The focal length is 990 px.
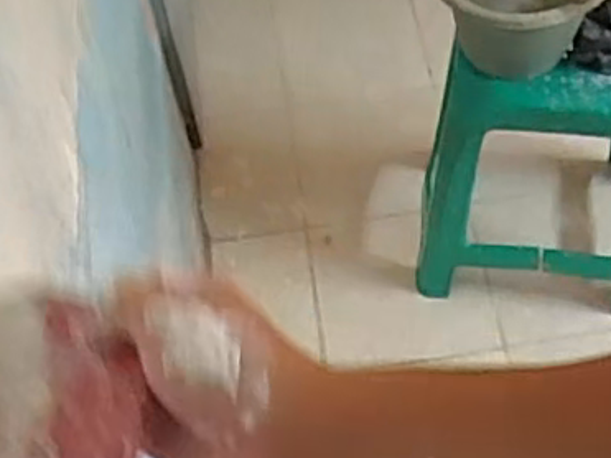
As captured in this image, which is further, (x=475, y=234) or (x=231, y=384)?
(x=475, y=234)

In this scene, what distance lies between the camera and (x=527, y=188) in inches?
72.54

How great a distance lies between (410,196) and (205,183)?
389mm

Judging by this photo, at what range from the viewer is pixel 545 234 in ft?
6.183

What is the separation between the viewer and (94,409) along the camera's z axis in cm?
40.7

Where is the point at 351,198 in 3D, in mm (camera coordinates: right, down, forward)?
(87, -58, 1874)

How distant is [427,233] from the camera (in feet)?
5.313

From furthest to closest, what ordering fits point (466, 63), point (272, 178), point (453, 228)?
point (272, 178) > point (453, 228) > point (466, 63)

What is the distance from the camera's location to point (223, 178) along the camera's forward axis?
1.814m

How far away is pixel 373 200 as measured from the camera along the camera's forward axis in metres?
1.881

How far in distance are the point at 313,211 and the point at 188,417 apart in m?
1.468

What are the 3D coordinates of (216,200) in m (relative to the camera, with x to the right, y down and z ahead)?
(-0.162, -0.053, 1.832)

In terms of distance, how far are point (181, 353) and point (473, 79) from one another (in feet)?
3.457

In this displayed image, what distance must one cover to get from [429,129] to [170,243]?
2.813ft

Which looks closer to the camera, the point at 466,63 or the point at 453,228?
the point at 466,63

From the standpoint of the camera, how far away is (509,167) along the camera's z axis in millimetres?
1831

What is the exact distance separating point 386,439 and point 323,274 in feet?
4.105

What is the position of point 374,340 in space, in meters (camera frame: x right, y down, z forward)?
(0.112, 0.179, 1.604)

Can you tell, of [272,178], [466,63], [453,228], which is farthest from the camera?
[272,178]

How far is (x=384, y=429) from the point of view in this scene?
0.398 meters

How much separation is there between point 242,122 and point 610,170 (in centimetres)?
70.6

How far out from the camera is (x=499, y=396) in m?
0.412
